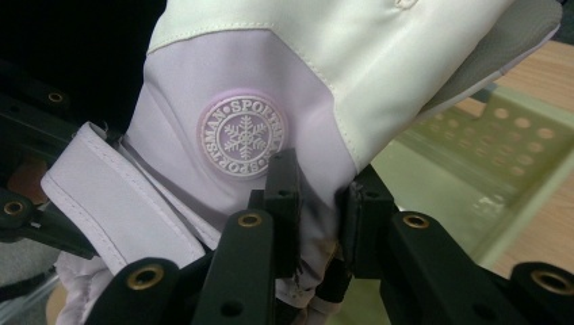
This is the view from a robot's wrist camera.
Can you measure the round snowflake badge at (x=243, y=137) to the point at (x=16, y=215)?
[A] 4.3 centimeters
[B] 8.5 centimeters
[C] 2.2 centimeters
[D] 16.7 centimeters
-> B
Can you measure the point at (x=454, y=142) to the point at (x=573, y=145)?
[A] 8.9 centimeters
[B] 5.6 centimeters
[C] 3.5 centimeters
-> A
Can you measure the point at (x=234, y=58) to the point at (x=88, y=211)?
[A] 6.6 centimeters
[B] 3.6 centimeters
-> A
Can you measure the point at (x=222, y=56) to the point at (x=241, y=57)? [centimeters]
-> 0.6 centimeters.
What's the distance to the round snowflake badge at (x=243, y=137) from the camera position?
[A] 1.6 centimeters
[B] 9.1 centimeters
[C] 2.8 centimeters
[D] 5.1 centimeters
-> B
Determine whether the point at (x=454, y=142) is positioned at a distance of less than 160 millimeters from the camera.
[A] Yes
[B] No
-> B
